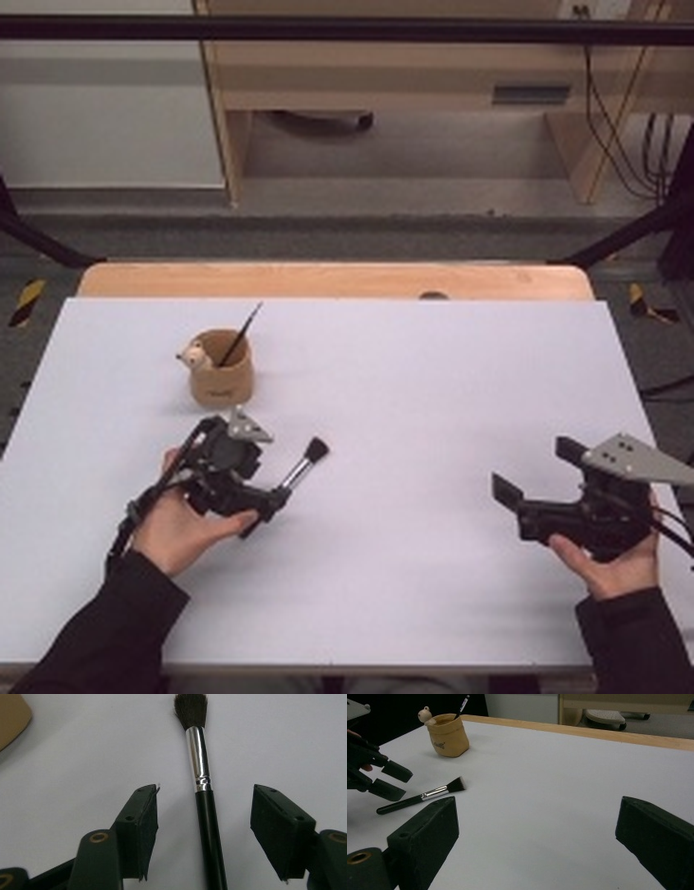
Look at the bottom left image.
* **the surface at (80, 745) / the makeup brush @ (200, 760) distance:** 3.5 inches
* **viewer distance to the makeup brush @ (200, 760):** 5.1 inches
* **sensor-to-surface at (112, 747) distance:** 5.9 inches
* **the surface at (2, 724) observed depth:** 5.3 inches
